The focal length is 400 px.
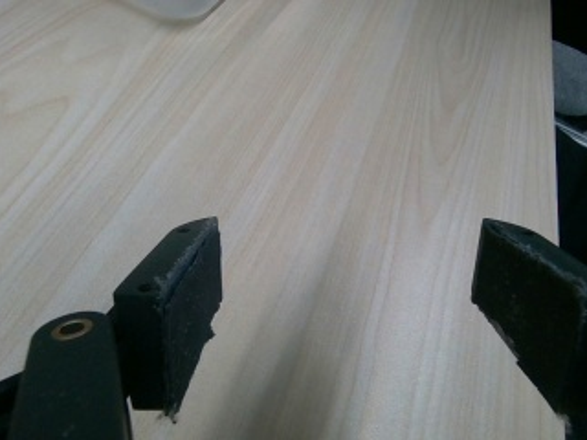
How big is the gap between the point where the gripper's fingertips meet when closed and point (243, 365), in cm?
5.7

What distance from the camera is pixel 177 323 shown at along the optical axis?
72 millimetres

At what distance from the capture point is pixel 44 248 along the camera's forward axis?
0.467ft

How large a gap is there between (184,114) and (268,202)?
0.06 m

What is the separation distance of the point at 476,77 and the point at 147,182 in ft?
0.67

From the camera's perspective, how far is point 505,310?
0.08 m

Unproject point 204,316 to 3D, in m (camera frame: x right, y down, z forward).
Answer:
(-0.019, 0.021, 0.087)

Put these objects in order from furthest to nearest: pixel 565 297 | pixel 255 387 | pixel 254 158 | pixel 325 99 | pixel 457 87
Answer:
pixel 457 87 > pixel 325 99 > pixel 254 158 > pixel 255 387 > pixel 565 297

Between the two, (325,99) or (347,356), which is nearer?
(347,356)

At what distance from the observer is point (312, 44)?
227 mm

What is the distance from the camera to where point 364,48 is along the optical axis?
234mm

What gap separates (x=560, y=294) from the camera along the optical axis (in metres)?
0.06

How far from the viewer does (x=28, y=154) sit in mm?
159

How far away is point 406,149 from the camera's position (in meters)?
0.20

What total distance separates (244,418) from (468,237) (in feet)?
0.40

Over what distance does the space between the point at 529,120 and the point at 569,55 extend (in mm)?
1565

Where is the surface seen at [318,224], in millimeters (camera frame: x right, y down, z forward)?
(11, 2, 168)

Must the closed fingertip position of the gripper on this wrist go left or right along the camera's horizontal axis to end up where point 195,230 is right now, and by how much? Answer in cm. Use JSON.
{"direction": "left", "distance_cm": 3.8}

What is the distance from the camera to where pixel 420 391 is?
142 millimetres

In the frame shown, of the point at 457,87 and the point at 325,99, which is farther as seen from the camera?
the point at 457,87

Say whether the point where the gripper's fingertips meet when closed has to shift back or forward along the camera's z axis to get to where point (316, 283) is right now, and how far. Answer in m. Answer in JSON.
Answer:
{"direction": "forward", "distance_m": 0.042}

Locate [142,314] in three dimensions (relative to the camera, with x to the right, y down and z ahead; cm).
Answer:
(-2.5, 1.6, 6.8)

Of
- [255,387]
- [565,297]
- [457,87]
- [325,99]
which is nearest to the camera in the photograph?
[565,297]

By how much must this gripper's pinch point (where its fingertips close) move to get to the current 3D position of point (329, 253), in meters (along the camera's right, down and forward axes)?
(-0.001, 0.006, 0.050)

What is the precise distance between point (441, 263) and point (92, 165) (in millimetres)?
150

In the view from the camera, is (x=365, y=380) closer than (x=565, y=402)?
No

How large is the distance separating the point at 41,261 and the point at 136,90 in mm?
87
